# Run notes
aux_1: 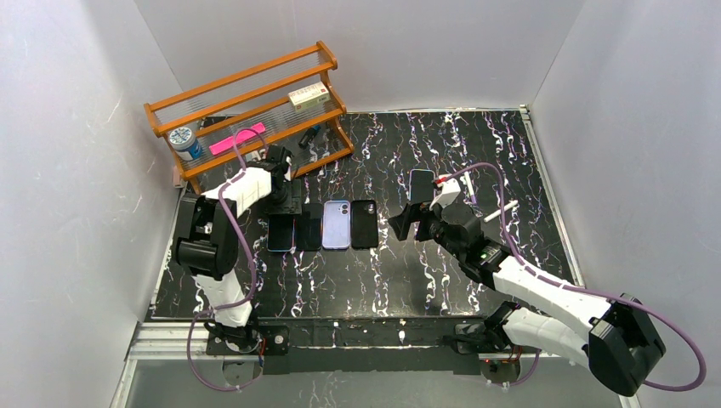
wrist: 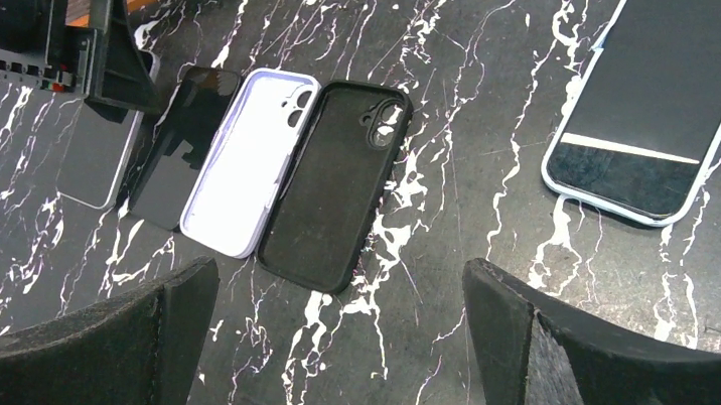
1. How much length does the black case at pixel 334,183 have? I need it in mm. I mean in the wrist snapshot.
153 mm
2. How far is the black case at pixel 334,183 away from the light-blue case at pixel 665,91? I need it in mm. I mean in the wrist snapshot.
206 mm
